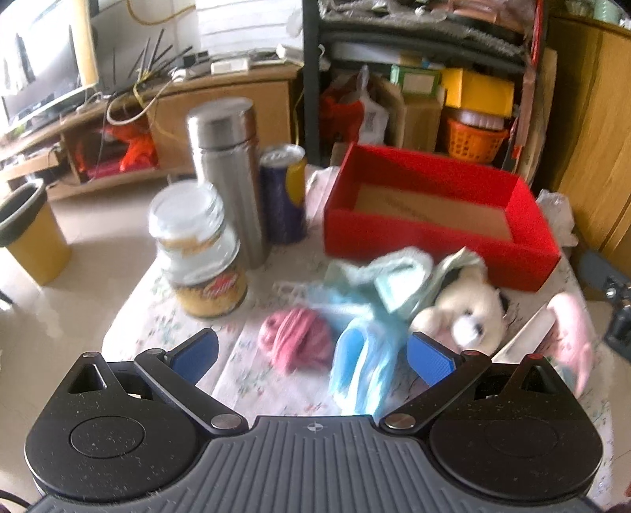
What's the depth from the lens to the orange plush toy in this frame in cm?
No orange plush toy in this image.
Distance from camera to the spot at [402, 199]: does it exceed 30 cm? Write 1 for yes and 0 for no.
1
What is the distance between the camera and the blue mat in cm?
Not in this picture.
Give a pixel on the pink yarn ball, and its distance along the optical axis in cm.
[296, 341], 22.6 cm
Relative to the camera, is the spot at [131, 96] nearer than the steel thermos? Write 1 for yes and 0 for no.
0
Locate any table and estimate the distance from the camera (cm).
[170, 316], 29.5 cm
